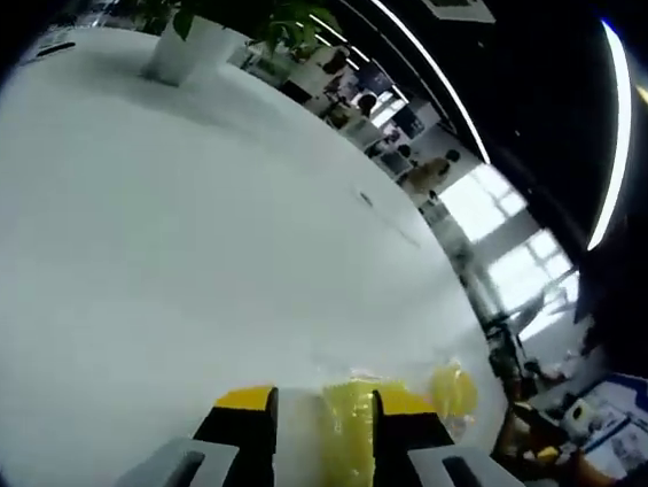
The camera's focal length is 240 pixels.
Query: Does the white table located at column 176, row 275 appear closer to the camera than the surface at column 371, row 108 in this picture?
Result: Yes
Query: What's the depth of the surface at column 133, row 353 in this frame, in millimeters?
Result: 83 mm
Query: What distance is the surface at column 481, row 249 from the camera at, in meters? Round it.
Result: 4.20 m
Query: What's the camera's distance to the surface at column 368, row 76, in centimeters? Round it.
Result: 267 cm
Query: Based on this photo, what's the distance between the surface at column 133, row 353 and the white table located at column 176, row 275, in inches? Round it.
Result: 2 in
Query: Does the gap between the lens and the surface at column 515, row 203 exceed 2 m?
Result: Yes
